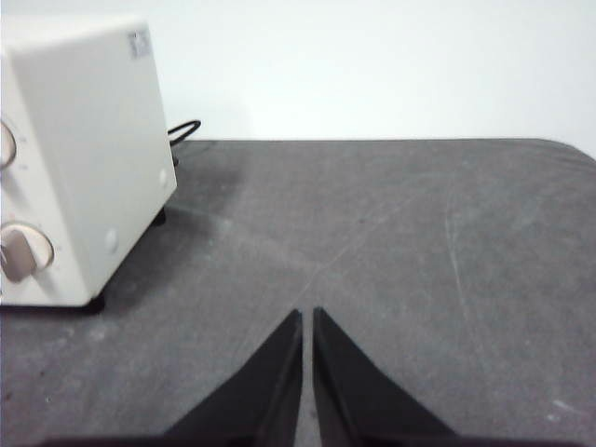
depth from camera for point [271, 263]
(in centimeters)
about 41.7 cm
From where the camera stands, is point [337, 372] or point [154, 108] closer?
point [337, 372]
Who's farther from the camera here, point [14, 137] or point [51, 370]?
point [51, 370]
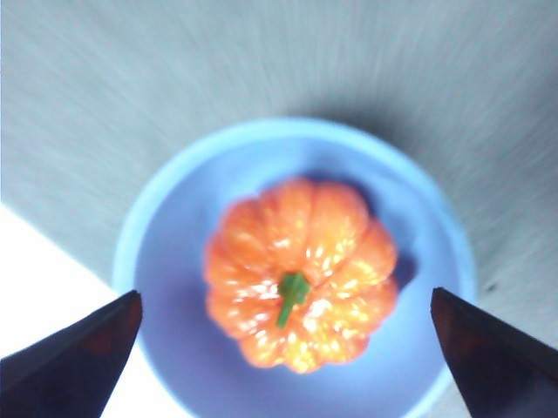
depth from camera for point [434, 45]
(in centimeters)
about 17.9 cm
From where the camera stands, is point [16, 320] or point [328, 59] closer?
point [328, 59]
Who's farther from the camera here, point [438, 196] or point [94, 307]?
point [94, 307]
